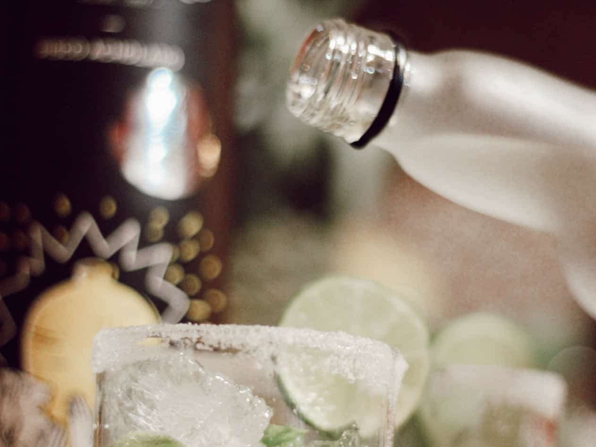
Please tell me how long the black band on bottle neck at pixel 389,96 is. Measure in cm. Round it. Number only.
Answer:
3
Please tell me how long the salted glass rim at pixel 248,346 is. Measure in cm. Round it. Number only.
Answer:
7
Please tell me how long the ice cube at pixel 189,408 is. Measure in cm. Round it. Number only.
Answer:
4
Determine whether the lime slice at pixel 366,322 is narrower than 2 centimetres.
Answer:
No
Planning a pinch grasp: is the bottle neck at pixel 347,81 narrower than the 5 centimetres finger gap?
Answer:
Yes
